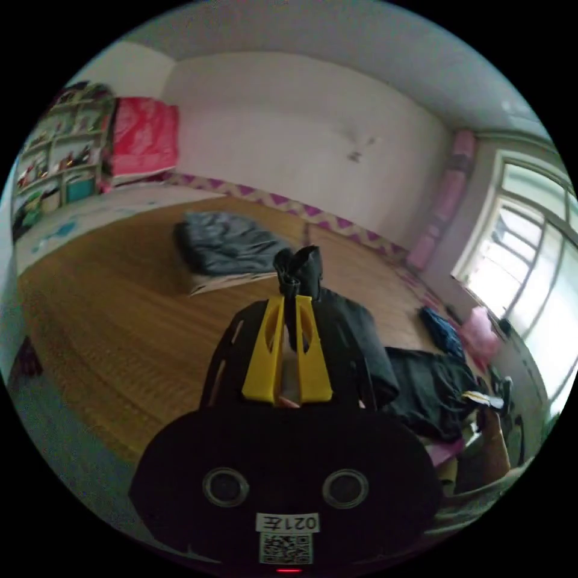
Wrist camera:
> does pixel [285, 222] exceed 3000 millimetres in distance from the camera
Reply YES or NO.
NO
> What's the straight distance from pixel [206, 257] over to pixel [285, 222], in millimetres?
1132 millimetres
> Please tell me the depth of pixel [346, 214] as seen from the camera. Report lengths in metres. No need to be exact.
1.82 metres
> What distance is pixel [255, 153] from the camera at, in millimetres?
1482 millimetres
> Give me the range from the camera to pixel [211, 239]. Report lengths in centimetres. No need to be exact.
40 centimetres
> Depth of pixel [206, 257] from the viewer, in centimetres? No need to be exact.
39 centimetres
